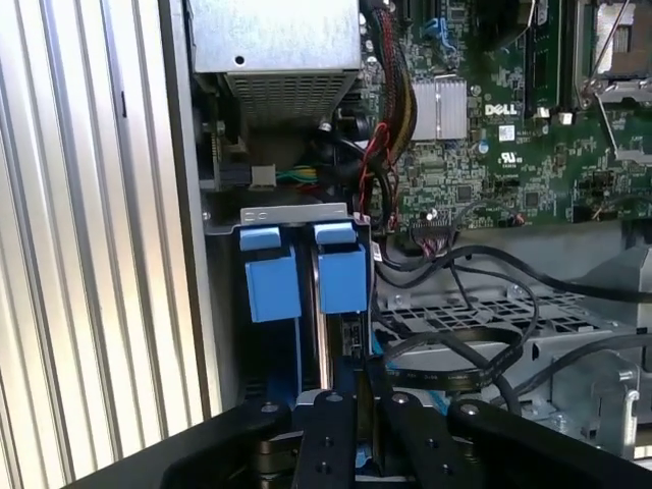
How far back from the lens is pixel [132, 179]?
From the viewpoint of this photo, pixel [132, 179] is 30.5cm away.
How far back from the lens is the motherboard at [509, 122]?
From the viewpoint of this photo, the motherboard at [509, 122] is 31.4cm away.
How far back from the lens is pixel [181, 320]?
From the viewpoint of this photo, pixel [181, 320] is 32.4cm away.
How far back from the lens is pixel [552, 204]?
From the viewpoint of this photo, pixel [552, 204] is 33.0cm away.
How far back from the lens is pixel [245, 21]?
From the viewpoint of this photo, pixel [245, 21] is 14.5cm away.
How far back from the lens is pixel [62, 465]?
From the viewpoint of this photo, pixel [62, 465] is 32.2cm away.
